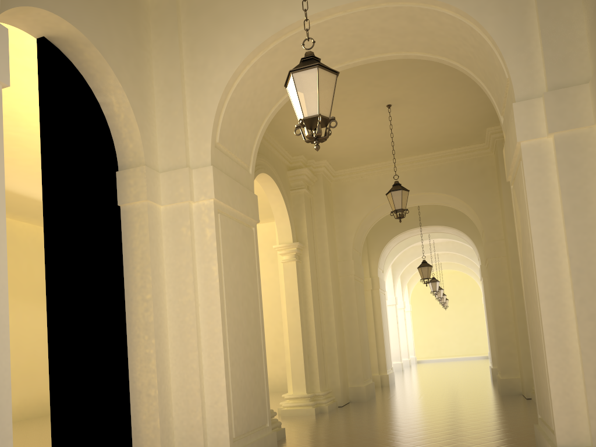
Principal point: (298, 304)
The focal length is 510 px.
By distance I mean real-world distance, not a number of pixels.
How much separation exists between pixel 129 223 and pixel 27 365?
13.2 m

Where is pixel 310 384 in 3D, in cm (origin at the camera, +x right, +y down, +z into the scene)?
(32, 201, 1289)

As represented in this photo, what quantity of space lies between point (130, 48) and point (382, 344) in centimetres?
1415

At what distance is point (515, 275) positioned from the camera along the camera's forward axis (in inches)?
482

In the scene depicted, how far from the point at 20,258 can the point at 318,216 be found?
34.7 feet

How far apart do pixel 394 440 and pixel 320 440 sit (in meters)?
1.29

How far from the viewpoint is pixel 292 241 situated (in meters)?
12.8

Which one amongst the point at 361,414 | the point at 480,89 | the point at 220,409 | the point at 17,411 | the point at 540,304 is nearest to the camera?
the point at 540,304

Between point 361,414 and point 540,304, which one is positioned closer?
point 540,304

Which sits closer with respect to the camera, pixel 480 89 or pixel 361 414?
pixel 480 89

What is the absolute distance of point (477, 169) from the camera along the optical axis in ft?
44.7

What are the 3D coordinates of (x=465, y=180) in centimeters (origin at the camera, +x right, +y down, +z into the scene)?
(450, -335, 1370)

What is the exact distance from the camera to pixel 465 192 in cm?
1369

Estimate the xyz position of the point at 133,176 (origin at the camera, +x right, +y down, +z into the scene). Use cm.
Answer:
(-204, -159, 631)

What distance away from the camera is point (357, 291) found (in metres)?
14.8

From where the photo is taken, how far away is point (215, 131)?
6596 mm

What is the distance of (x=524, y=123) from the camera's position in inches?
209

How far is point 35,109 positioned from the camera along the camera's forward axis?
10043mm

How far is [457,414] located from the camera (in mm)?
10486

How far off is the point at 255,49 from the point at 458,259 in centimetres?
2599

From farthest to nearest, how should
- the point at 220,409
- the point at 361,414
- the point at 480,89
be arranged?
the point at 361,414
the point at 480,89
the point at 220,409

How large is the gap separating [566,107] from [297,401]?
9024mm

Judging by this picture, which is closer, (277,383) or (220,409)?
(220,409)
